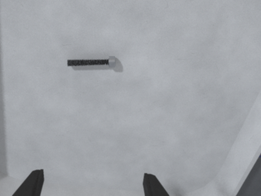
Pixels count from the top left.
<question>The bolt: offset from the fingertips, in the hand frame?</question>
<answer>left by 0.4 centimetres / up by 1.1 centimetres / forward by 10.7 centimetres</answer>
